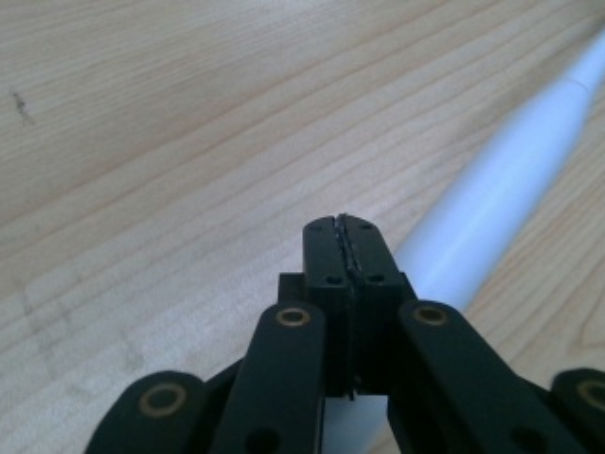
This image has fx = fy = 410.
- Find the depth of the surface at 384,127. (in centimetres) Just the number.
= 15.3
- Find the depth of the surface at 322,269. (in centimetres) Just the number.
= 8.2
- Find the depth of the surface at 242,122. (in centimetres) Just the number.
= 15.0
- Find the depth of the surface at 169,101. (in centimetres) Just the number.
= 15.1
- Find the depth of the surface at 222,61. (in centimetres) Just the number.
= 15.9
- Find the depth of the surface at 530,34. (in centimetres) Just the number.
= 17.5
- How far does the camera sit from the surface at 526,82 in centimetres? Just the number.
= 16.6
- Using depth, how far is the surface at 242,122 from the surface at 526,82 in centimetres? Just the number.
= 11.5
